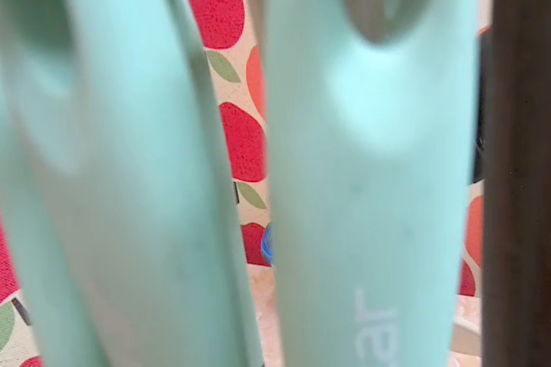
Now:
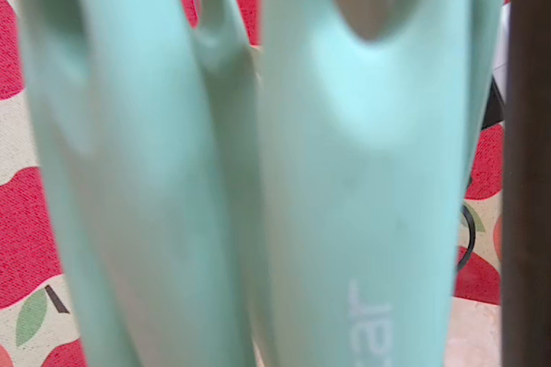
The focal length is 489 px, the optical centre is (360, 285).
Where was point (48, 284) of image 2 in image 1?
[15, 297]
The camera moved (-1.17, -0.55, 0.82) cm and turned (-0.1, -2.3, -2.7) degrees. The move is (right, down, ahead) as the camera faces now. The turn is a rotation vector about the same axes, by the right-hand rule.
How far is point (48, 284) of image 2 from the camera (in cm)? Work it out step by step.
In image 1: (15, 297)
Lens distortion: small
With the camera's turn undone = (15, 297) rotated by (0.1, 2.3, 2.7) degrees = (43, 280)
Shift in x = 43 − 48 = -5 px, too small to triangulate
Depth ≈ 59.3 cm
